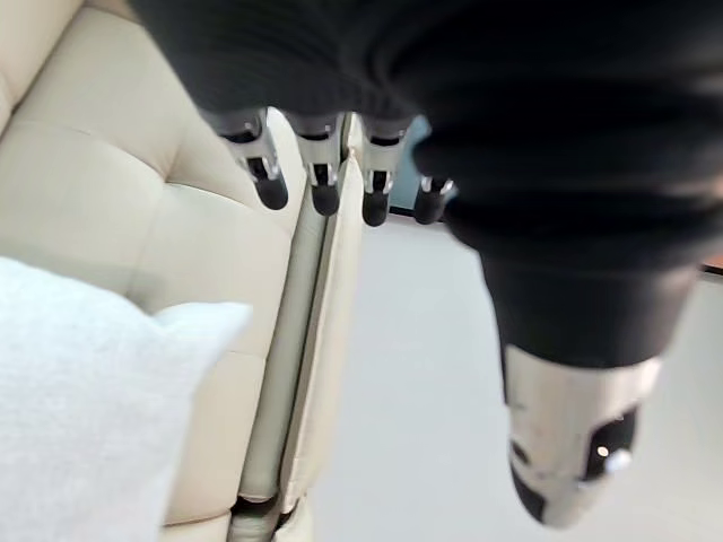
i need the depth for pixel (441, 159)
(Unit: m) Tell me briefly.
Depth: 0.060 metres.
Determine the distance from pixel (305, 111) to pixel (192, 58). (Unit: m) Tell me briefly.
About 0.023 metres.
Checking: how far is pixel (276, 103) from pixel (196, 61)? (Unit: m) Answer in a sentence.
My estimate is 0.017 metres.
